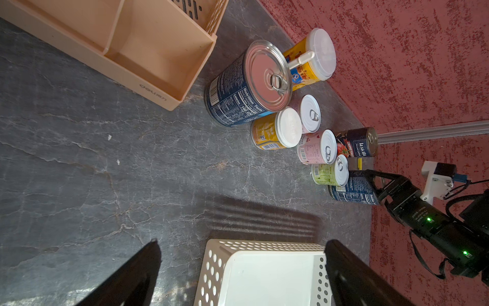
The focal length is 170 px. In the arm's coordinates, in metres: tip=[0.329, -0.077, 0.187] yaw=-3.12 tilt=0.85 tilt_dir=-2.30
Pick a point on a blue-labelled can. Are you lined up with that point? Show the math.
Blue-labelled can: pixel (250, 91)
Going straight down, the gripper lands at: (163, 203)
Gap right in the image ≈ 0.064 m
Gap up in the image ≈ 0.128 m
Image right, in the arm's axes = (cos(yaw), sin(yaw)) = (cos(-3.12), sin(-3.12)) = (-1.000, -0.022)
Image up, in the arm's axes = (-sin(yaw), cos(yaw)) = (0.022, -1.000)
Move = gap right * image right + gap up * image up = 0.064 * (-1.000, -0.022) + 0.128 * (0.022, -1.000) = (-0.061, -0.129) m
New position = tip + move = (0.329, -0.077) + (-0.061, -0.129) = (0.268, -0.206) m
Length of the move = sqrt((-0.061)^2 + (-0.129)^2) = 0.143 m
Lined up (within 0.02 m)? 0.143 >= 0.02, so no
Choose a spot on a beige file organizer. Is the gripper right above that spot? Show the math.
Beige file organizer: pixel (140, 40)
Going straight down, the gripper lands at: (163, 203)
Gap right in the image ≈ -0.041 m
Gap up in the image ≈ 0.198 m
Image right, in the arm's axes = (cos(yaw), sin(yaw)) = (cos(-3.12), sin(-3.12)) = (-1.000, -0.022)
Image up, in the arm's axes = (-sin(yaw), cos(yaw)) = (0.022, -1.000)
Move = gap right * image right + gap up * image up = -0.041 * (-1.000, -0.022) + 0.198 * (0.022, -1.000) = (0.045, -0.197) m
New position = tip + move = (0.329, -0.077) + (0.045, -0.197) = (0.374, -0.274) m
Length of the move = sqrt(0.045^2 + (-0.197)^2) = 0.202 m
Lined up (within 0.02 m)? 0.202 >= 0.02, so no
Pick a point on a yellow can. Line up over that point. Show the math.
Yellow can: pixel (277, 129)
Going straight down, the gripper lands at: (163, 203)
Gap right in the image ≈ 0.154 m
Gap up in the image ≈ 0.107 m
Image right, in the arm's axes = (cos(yaw), sin(yaw)) = (cos(-3.12), sin(-3.12)) = (-1.000, -0.022)
Image up, in the arm's axes = (-sin(yaw), cos(yaw)) = (0.022, -1.000)
Move = gap right * image right + gap up * image up = 0.154 * (-1.000, -0.022) + 0.107 * (0.022, -1.000) = (-0.152, -0.110) m
New position = tip + move = (0.329, -0.077) + (-0.152, -0.110) = (0.177, -0.187) m
Length of the move = sqrt((-0.152)^2 + (-0.110)^2) = 0.188 m
Lined up before moving (within 0.02 m)? 0.188 >= 0.02, so no
